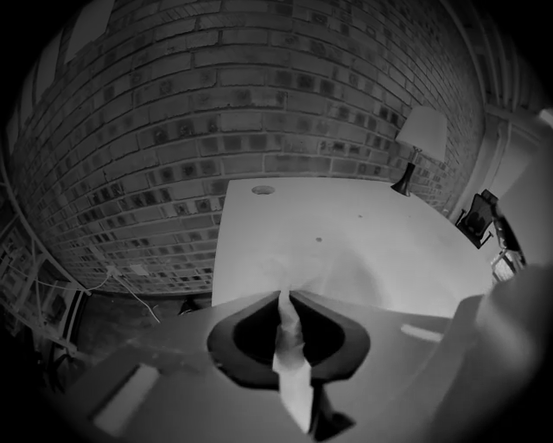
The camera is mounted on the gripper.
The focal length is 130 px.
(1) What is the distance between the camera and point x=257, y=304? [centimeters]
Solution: 8.5 centimeters
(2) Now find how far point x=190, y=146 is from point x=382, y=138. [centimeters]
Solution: 67.8 centimeters
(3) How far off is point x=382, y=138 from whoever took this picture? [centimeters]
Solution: 38.6 centimeters
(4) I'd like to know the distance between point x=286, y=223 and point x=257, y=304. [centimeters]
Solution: 15.7 centimeters
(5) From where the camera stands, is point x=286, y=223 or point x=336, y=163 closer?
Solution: point x=286, y=223
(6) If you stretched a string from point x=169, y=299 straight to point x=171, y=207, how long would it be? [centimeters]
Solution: 79.7 centimeters
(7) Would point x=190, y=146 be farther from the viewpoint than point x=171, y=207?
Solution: nope
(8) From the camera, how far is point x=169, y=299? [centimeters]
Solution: 69.8 centimeters
